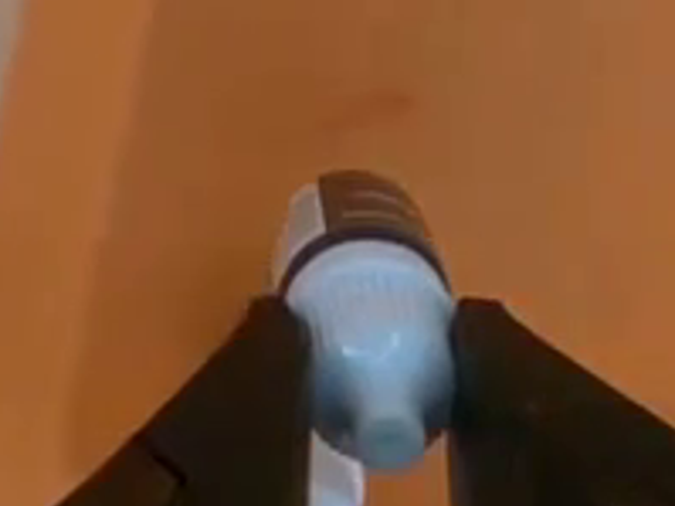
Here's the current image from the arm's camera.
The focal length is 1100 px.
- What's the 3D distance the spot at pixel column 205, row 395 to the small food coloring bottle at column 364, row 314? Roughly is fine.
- 23 mm
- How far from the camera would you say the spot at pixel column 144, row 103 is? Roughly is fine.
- 155 mm
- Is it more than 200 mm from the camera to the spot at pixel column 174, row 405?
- no
